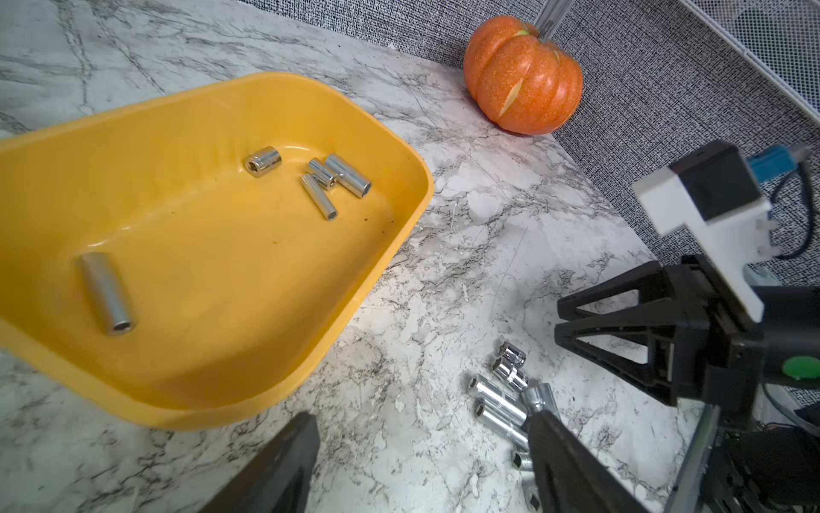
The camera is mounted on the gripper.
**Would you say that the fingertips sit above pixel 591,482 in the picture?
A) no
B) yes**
B)

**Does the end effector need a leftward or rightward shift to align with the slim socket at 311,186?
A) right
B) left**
B)

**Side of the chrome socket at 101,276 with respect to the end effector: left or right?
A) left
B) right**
A)

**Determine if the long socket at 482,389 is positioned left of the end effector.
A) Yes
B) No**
B)

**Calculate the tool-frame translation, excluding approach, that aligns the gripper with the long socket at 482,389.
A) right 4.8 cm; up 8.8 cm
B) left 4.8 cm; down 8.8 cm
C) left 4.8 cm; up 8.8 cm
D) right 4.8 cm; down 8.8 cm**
D)

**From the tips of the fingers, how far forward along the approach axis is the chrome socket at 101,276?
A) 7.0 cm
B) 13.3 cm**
A)

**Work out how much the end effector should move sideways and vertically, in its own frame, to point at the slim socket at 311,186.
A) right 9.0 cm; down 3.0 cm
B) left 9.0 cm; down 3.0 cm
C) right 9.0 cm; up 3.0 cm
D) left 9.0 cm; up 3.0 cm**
D)

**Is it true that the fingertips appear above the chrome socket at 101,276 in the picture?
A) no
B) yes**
A)

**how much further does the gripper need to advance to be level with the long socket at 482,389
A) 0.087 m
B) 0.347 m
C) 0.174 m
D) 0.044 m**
A)

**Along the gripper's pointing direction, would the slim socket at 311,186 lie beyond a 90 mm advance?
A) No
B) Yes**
B)

